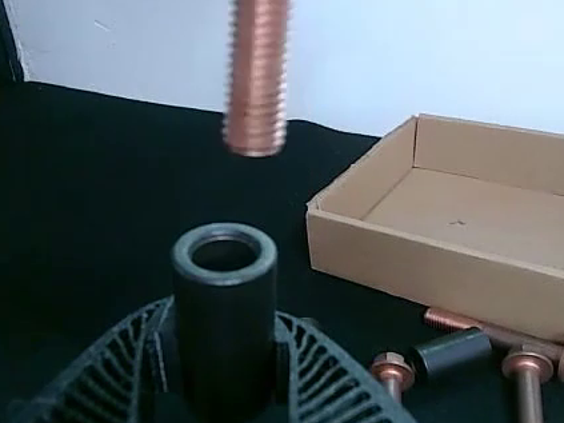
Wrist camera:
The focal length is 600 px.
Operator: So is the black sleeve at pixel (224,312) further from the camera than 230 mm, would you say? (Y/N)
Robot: N
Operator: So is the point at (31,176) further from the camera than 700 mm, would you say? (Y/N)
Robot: N
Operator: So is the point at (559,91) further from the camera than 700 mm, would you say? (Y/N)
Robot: N
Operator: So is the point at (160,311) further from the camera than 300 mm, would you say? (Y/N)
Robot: N
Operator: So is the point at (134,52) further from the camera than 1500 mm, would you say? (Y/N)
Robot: N
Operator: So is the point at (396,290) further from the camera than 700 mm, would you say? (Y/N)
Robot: N
